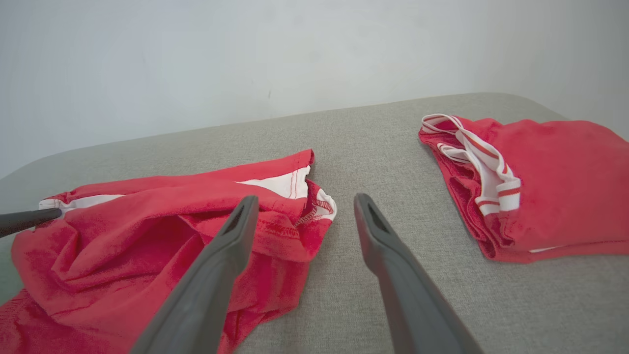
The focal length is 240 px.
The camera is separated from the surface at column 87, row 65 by 53.8cm.
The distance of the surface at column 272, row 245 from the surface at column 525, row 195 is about 17.9cm.
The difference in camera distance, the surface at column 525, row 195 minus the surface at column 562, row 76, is -35.3cm.
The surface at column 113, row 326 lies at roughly 13.9cm from the camera.
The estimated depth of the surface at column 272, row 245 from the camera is 13.3cm.
